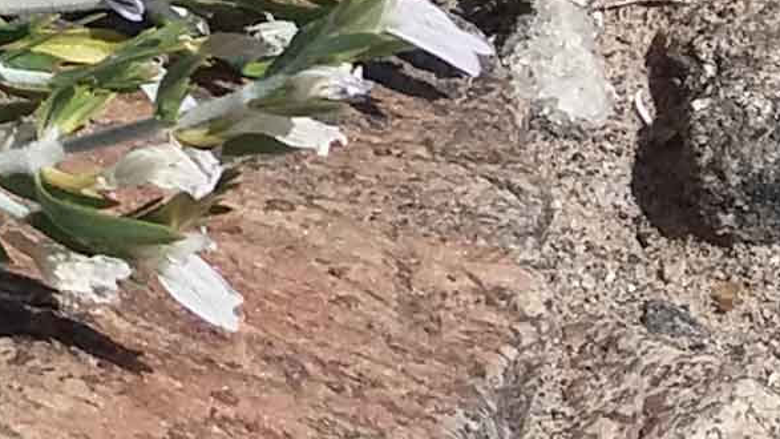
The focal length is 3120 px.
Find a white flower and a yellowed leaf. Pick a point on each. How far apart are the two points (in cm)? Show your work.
White flower: pixel (165, 169), depth ≈ 45.4 cm
Yellowed leaf: pixel (80, 45), depth ≈ 52.2 cm
Difference across the image ≈ 2.5 cm
Depth difference = 52.2 - 45.4 = 6.8 cm
Total distance = √(difference across the image² + depth difference²) = √(2.5² + 6.8²) = 7.2 cm
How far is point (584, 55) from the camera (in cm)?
64.4
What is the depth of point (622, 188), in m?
0.625
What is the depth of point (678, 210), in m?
0.622
